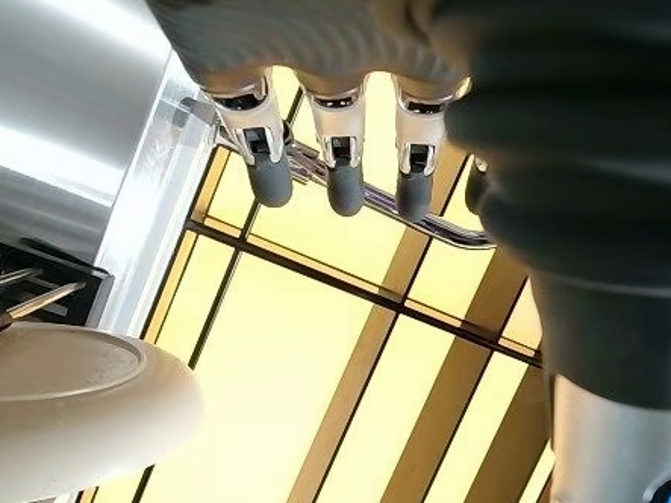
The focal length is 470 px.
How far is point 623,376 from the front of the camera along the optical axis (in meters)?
0.060

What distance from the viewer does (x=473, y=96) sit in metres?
0.062

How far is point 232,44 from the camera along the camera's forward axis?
0.090 meters

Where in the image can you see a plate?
(29,403)

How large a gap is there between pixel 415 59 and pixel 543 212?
3.8 centimetres

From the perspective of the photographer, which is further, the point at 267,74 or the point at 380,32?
the point at 267,74

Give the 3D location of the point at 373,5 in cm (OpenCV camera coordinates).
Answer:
(0.5, -3.3, 6.9)

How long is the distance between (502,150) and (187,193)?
23.24 inches

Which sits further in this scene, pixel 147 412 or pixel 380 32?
pixel 147 412

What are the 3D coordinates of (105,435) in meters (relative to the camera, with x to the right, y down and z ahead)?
(-0.101, 0.082, 0.216)

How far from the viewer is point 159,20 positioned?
8.9cm

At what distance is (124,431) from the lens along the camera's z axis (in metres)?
0.223

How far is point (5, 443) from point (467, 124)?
213mm

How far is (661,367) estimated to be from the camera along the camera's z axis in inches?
2.24

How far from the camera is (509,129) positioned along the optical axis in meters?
0.058

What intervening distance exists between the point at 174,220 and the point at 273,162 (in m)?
0.473

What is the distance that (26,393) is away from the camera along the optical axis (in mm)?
216

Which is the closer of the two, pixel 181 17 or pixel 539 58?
pixel 539 58
